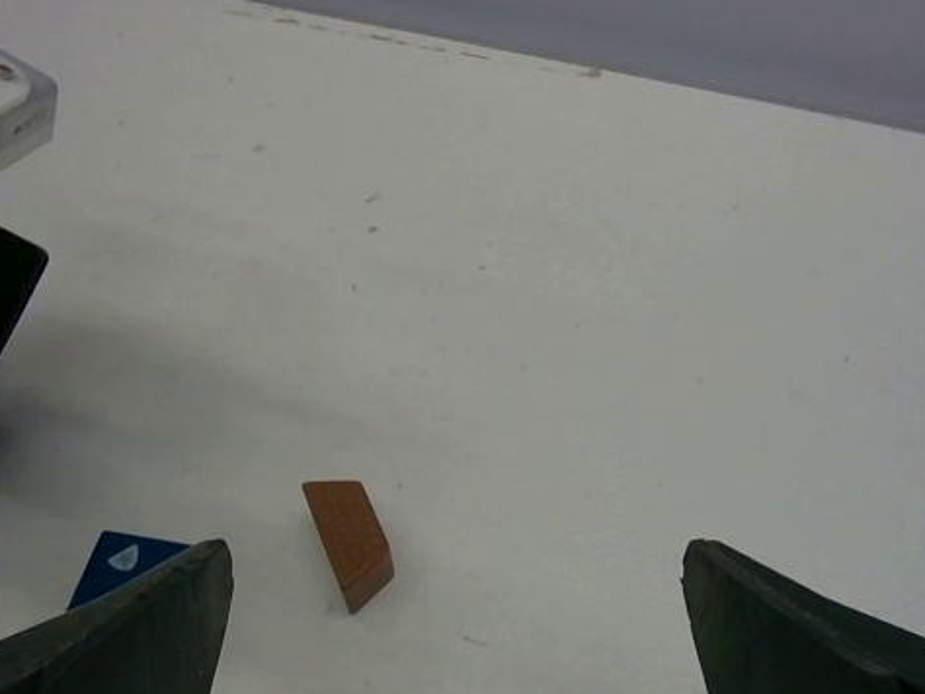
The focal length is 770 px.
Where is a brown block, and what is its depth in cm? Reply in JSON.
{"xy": [348, 542], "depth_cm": 30.5}
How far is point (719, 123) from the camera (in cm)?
49.8
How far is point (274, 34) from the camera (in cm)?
56.3
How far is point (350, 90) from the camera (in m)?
0.521
